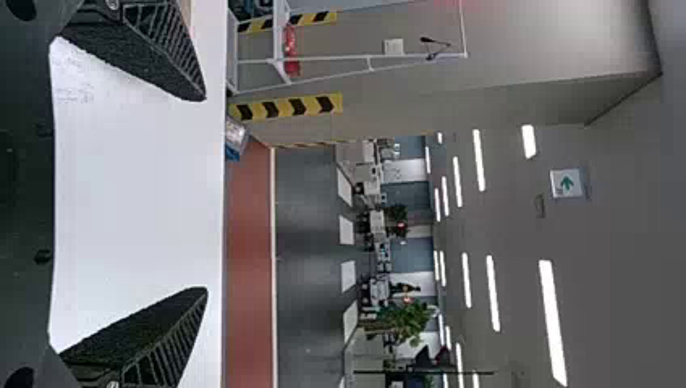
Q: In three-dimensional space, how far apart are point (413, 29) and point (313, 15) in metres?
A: About 0.71 metres.
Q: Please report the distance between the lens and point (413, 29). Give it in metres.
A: About 2.33 metres.
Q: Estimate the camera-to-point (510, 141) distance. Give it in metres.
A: About 4.85 metres.
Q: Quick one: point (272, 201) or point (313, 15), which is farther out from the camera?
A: Point (272, 201).
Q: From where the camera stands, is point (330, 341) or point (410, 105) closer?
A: Point (410, 105).
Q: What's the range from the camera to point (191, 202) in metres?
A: About 0.55 metres.
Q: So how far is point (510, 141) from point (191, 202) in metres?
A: About 5.03 metres.
